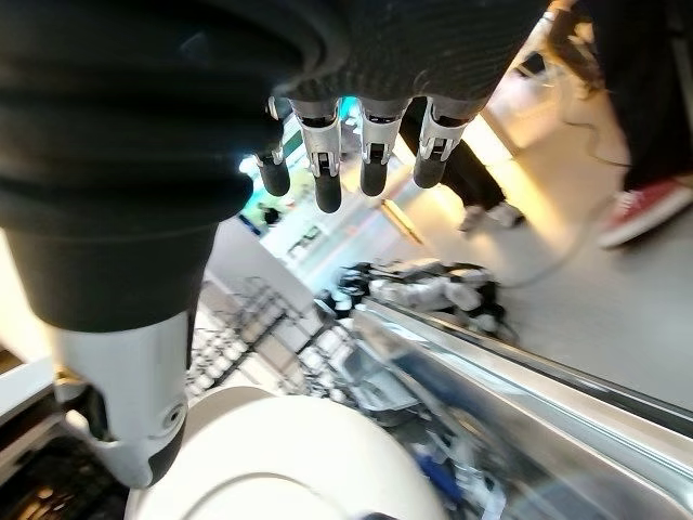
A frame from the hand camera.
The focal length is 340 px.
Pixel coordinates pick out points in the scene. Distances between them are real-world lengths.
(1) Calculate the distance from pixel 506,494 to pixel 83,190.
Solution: about 21.9 cm
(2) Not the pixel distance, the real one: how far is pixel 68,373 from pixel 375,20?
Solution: about 9.0 cm
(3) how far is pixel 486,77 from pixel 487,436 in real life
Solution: about 18.9 cm
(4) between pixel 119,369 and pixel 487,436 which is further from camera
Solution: pixel 487,436
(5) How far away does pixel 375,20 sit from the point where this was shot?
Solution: about 6.1 cm
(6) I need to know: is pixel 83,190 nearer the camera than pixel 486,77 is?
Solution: yep
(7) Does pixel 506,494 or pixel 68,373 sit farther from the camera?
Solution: pixel 506,494
